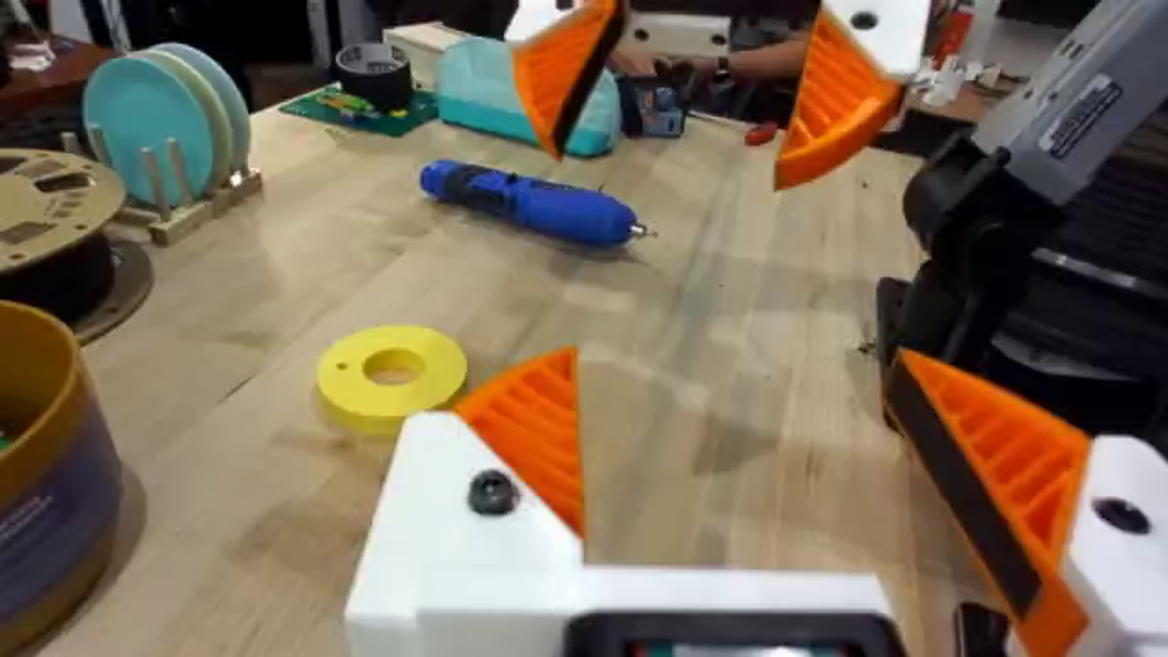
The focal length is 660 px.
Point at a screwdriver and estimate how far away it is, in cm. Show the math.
Position in the image: (577, 216)
Edges: (420, 181), (647, 230)
Size in pixels = √((647 − 420)² + (230 − 181)²) = 232 px
Actual size ≈ 21.6 cm
Depth = focal length × actual size / size in pixels = 660 × 21.6 / 232 = 61.4 cm
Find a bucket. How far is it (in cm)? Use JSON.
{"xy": [59, 457], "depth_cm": 24.5}
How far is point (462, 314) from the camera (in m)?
0.49
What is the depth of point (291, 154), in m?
0.70
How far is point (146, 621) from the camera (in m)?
0.28
